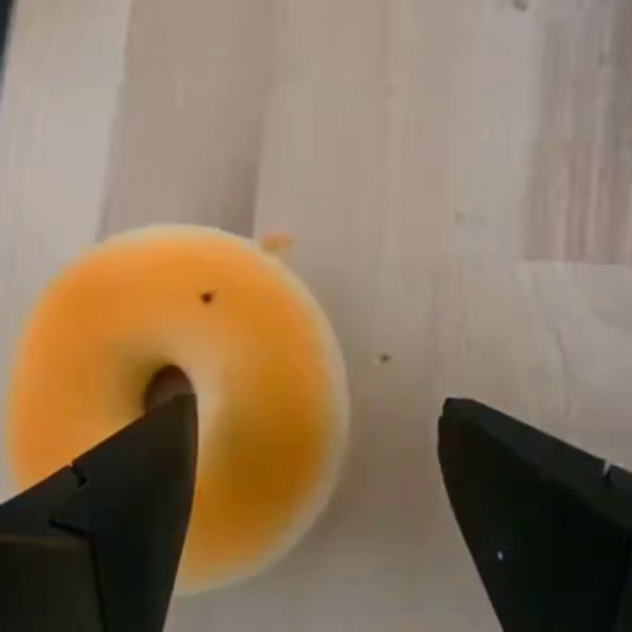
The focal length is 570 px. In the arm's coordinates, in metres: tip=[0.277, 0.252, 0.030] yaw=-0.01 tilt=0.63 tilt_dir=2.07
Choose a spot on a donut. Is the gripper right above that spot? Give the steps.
Donut: pixel (178, 299)
Spot straight below the gripper: (324, 415)
Offset right in the picture ≈ -0.027 m
Offset up in the picture ≈ 0.024 m
Picture right, in the arm's axes = (cos(yaw), sin(yaw)) = (cos(-0.01), sin(-0.01)) = (1.000, -0.010)
Picture up, in the arm's axes = (-sin(yaw), cos(yaw)) = (0.010, 1.000)
Move = offset right × picture right + offset up × picture up = -0.027 × (1.000, -0.010) + 0.024 × (0.010, 1.000) = (-0.027, 0.024) m
Target = tip + move = (0.277, 0.252) + (-0.027, 0.024) = (0.250, 0.276) m
Distance to move = √((-0.027)² + 0.024²) = 0.036 m
Lined up (within 0.02 m)? 0.036 ≥ 0.02, so no
